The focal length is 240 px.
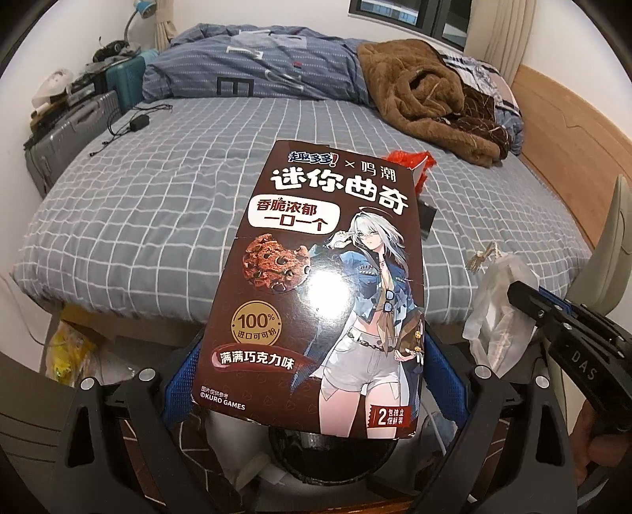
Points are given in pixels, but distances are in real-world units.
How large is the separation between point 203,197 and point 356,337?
14.86 inches

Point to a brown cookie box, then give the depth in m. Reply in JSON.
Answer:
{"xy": [320, 276], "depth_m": 0.098}

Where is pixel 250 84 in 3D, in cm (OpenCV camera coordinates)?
(-24.5, -68.1, 74.2)

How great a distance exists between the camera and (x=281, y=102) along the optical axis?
30.00 inches

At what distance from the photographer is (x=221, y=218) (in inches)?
13.62

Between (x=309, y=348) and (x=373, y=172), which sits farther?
(x=373, y=172)

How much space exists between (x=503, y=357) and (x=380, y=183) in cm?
15.4

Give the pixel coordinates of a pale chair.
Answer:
[605,256]

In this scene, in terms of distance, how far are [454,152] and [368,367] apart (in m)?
0.854

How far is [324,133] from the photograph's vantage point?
0.606 m

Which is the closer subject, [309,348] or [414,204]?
[309,348]

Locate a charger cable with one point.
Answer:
(134, 122)

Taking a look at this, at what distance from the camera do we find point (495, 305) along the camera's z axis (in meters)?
0.142

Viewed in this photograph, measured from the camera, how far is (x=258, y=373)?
7.9 cm

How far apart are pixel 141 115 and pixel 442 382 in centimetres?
97.1

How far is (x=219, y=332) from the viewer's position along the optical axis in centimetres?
8.5

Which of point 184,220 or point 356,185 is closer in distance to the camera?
point 356,185

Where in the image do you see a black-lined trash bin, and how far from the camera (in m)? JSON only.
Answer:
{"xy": [331, 454], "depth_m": 0.474}

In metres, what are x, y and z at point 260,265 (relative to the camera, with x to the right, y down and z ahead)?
(-0.022, 0.002, 0.099)

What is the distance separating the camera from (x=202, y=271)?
299mm

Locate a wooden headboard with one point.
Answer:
(573, 130)

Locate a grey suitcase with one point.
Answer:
(62, 138)

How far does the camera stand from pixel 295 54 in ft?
2.319
